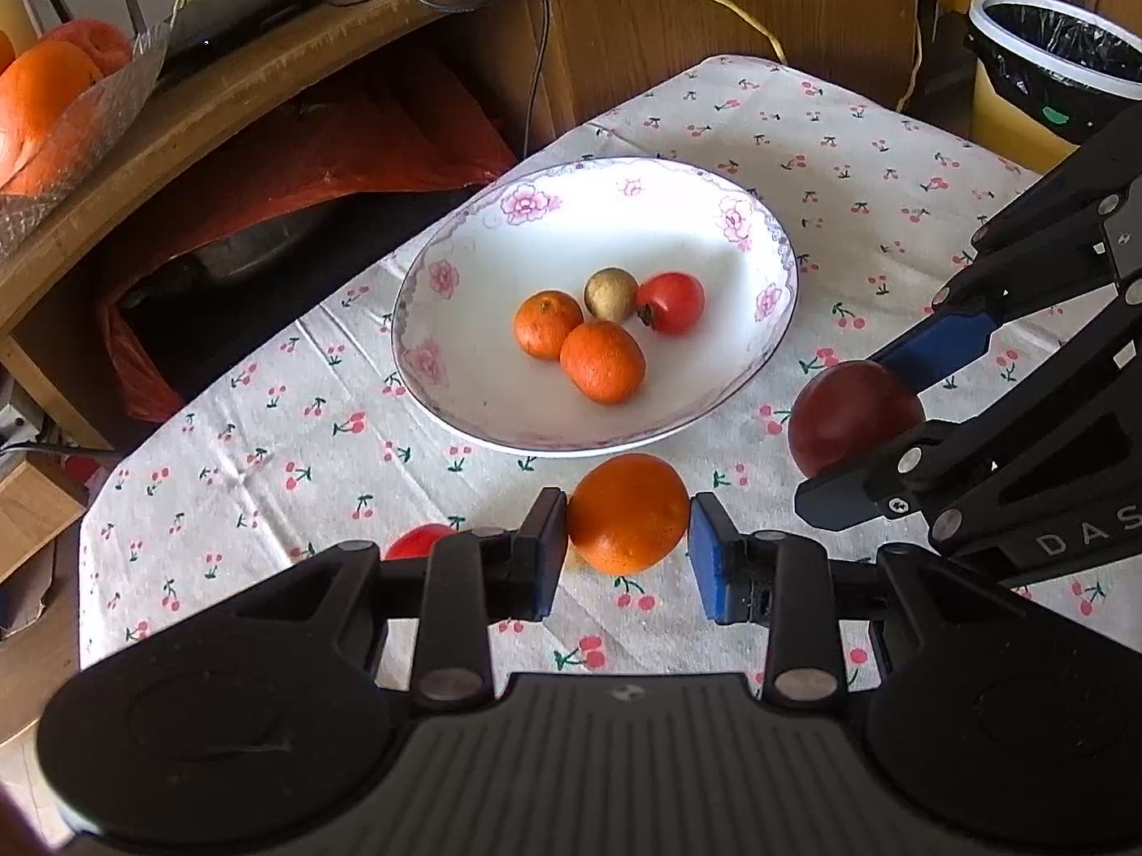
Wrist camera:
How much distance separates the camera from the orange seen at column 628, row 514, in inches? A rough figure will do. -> Approximately 6 in.
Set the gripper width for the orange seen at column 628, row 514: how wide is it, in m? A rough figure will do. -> That'd be about 0.03 m.
